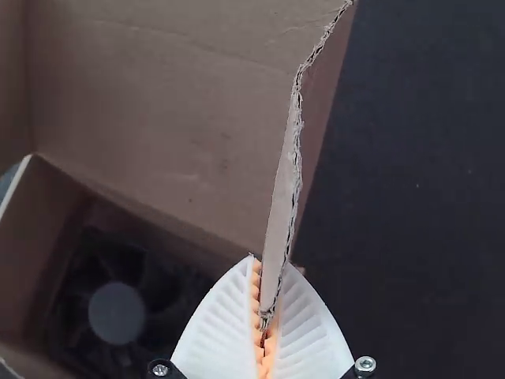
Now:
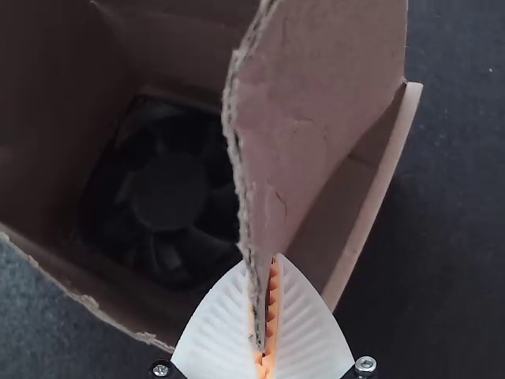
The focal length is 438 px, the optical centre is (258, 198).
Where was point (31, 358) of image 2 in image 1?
out of view
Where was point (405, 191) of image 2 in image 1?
hidden
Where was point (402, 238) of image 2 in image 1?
hidden
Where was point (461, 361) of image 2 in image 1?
out of view
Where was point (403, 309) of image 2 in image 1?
out of view
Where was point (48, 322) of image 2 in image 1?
out of view
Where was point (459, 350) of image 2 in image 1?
out of view
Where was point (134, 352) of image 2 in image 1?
out of view
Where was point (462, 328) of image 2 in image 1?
out of view
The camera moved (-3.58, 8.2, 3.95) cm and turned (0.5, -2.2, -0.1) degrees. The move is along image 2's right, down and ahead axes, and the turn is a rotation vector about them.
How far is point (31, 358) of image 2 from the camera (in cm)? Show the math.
Same point in image 1: out of view, so can't triangulate
Depth by eye ≈ 22.0 cm
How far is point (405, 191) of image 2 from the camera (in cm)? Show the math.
Same point in image 1: hidden, so can't triangulate
Depth by eye ≈ 22.6 cm
